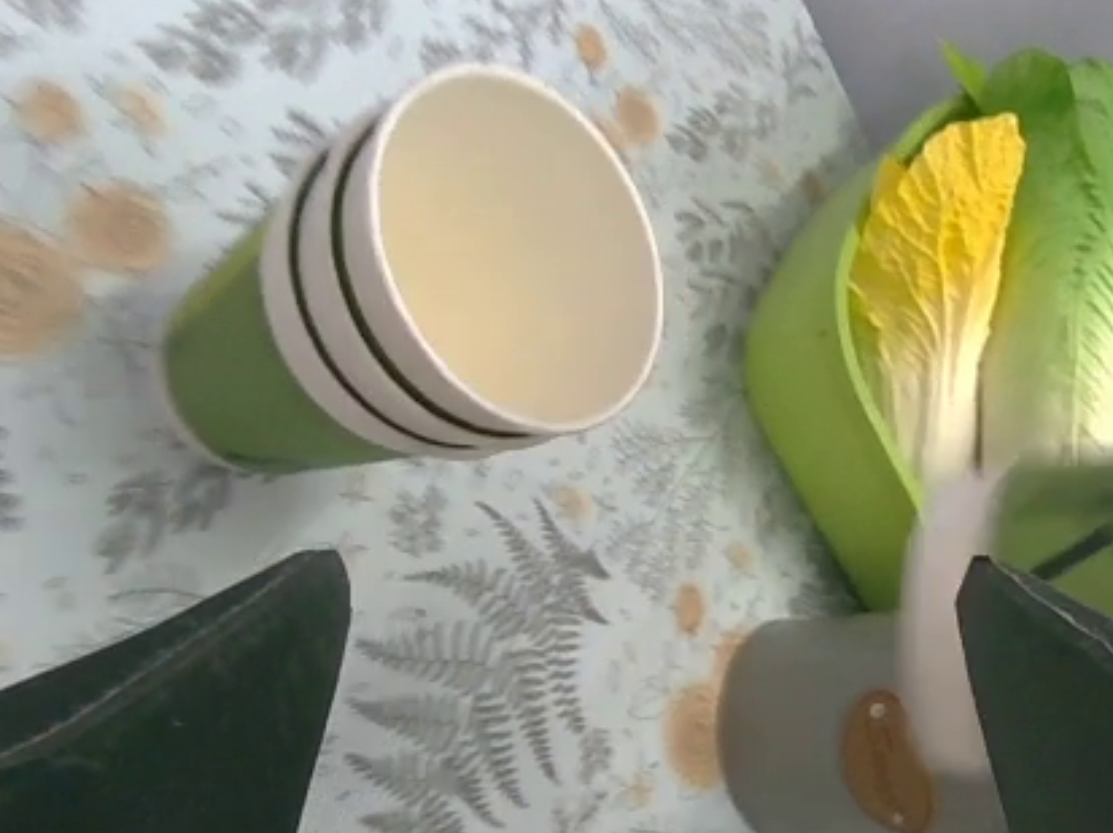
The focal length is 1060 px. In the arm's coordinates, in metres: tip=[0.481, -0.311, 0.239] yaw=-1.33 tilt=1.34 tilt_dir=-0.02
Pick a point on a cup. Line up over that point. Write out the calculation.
Cup: pixel (448, 289)
Where the gripper would land: (70, 699)
Offset right in the picture ≈ 0.016 m
Offset up in the picture ≈ 0.083 m
Picture right, in the arm's axes = (cos(yaw), sin(yaw)) = (cos(-1.33), sin(-1.33)) = (0.238, -0.971)
Picture up, in the arm's axes = (-sin(yaw), cos(yaw)) = (0.971, 0.238)
Move = offset right × picture right + offset up × picture up = 0.016 × (0.238, -0.971) + 0.083 × (0.971, 0.238) = (0.084, 0.004) m
Target = tip + move = (0.481, -0.311) + (0.084, 0.004) = (0.565, -0.307) m
Length of the move = √(0.084² + 0.004²) = 0.084 m
Lined up to begin with (within 0.02 m)? 0.084 ≥ 0.02, so no
